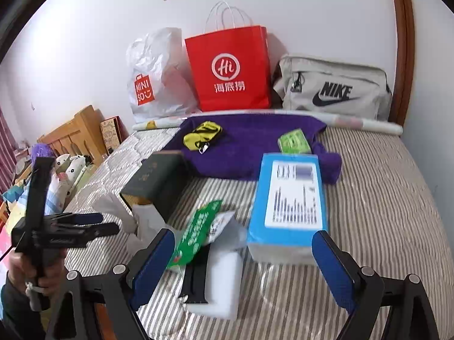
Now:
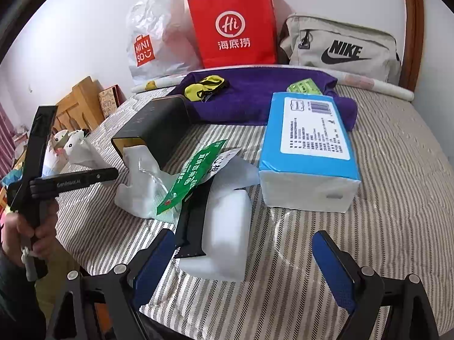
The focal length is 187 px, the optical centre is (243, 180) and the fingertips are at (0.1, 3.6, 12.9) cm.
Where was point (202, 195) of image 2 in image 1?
[203, 255]
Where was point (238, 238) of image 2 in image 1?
[232, 292]
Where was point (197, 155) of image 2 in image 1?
[197, 213]
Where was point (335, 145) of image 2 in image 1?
[311, 216]
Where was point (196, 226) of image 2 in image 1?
[200, 280]
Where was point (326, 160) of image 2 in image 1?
[301, 232]
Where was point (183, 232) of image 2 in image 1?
[190, 286]
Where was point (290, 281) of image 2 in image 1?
[272, 319]
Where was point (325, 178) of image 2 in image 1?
[300, 247]
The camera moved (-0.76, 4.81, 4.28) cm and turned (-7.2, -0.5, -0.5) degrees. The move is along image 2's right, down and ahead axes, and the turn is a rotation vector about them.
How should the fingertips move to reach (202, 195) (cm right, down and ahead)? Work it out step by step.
Same point in image 1: (203, 255)
Lens distortion: too large to triangulate
Estimated depth ~ 17.3 cm
Right of the camera = (x - centre x) * depth / focal length = (202 - 243) * 17.3 / 187 = -3.8 cm
Down from the camera = (y - centre y) * depth / focal length = (195 - 180) * 17.3 / 187 = 1.4 cm
Offset = (right, down, depth) - fingertips = (-3.8, 1.4, 17.3) - (0.1, 3.6, 12.9) = (-3.9, -2.2, 4.4) cm
If I closed now, would that point be between the fingertips? no
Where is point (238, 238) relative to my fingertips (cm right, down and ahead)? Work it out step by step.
Same point in image 1: (232, 292)
Lens distortion: too large to triangulate
Estimated depth ~ 14.4 cm
Right of the camera ~ -0.3 cm
Down from the camera ~ 4.6 cm
Offset = (right, down, depth) - fingertips = (-0.3, 4.6, 14.4) - (0.1, 3.6, 12.9) = (-0.4, 1.0, 1.5) cm
If I closed now, would that point be between the fingertips? maybe
